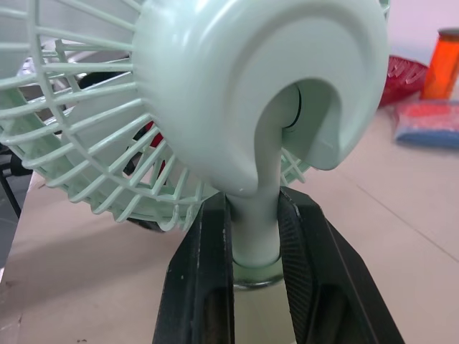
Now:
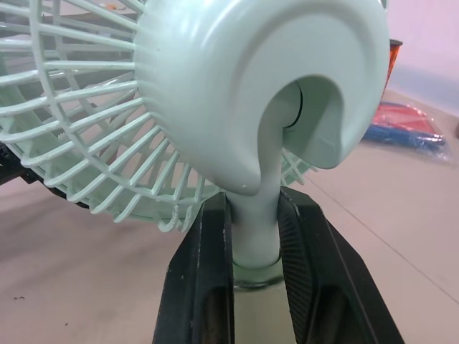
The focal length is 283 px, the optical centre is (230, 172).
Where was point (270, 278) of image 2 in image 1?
on the gripper
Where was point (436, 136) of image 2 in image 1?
out of view
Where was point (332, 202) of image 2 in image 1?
[405, 226]
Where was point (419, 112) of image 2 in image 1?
out of view
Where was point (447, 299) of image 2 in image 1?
out of view
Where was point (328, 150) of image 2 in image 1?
on the gripper
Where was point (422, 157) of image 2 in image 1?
out of view
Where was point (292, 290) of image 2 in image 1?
on the gripper
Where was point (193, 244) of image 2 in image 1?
on the gripper
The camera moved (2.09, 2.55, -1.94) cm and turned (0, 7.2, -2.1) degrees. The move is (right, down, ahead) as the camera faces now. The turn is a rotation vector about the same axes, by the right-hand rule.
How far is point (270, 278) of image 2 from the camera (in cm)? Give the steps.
Same point in image 1: it moves with the camera, so can't triangulate
Estimated depth ≈ 10.2 cm
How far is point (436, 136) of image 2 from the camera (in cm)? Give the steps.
Same point in image 1: out of view, so can't triangulate
Estimated depth ≈ 40.0 cm
